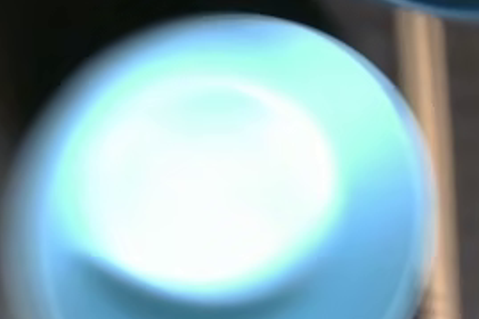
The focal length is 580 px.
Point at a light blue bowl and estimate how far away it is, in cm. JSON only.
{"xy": [284, 310], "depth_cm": 21.4}
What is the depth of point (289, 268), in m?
0.218
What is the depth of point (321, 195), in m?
0.219
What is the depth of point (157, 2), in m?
0.193
